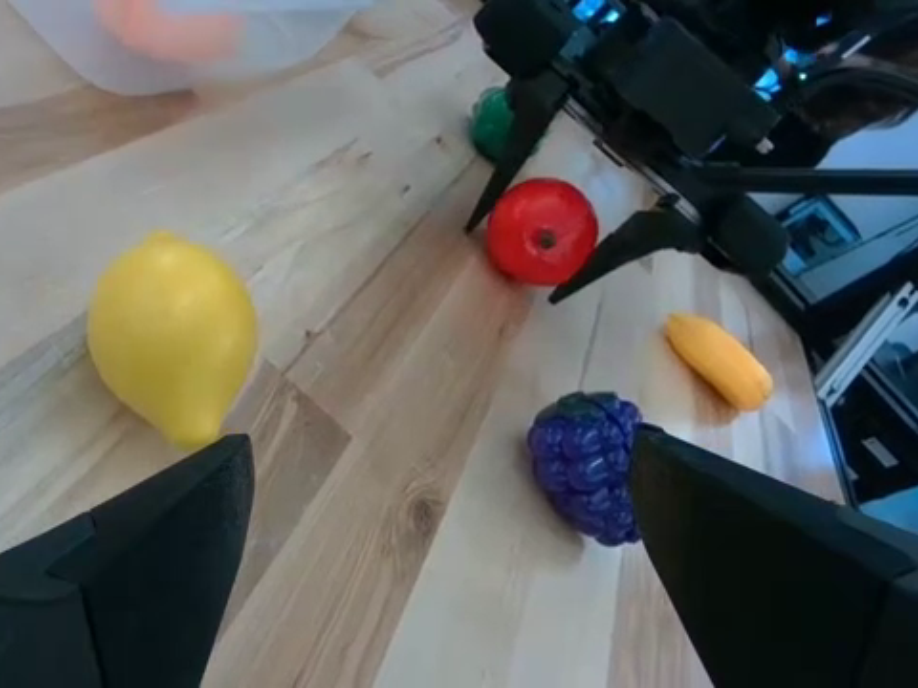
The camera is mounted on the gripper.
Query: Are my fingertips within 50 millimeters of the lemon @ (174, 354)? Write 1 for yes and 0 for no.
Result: 0
